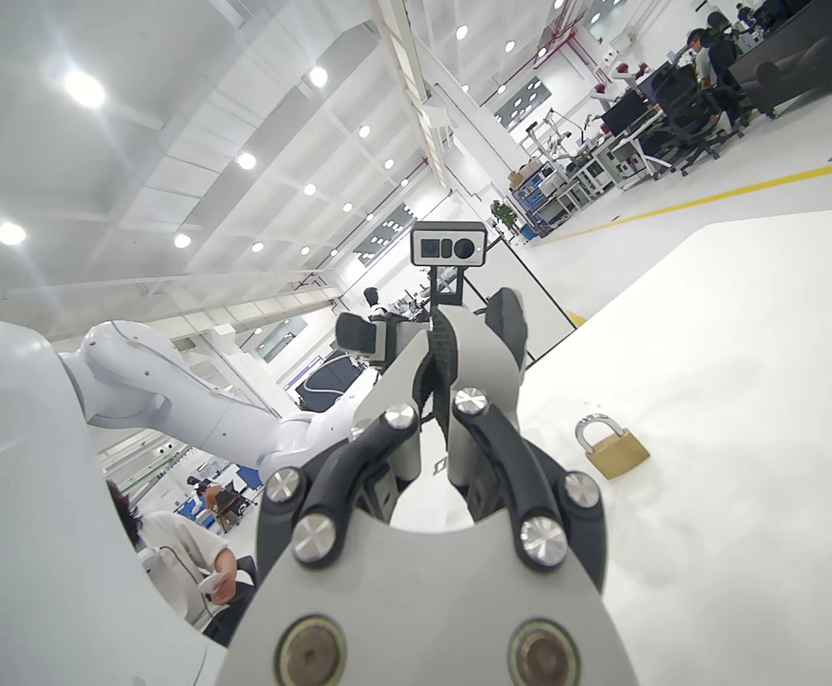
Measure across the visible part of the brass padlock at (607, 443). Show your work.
Physical span ≈ 4.3 cm
Edges: (589, 460), (625, 428)
Span in pixels = √((625 - 589)² + (460 - 428)²) = 48 px
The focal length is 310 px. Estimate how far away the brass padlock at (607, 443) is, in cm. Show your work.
Depth = focal length · physical span / span in pixels = 310 · 4.3 / 48 = 27.8 cm
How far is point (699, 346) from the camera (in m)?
0.327
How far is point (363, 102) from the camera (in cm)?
422.3
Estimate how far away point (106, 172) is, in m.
2.547
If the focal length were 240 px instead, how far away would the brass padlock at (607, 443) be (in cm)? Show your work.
Depth = focal length · physical span / span in pixels = 240 · 4.3 / 48 = 21.5 cm
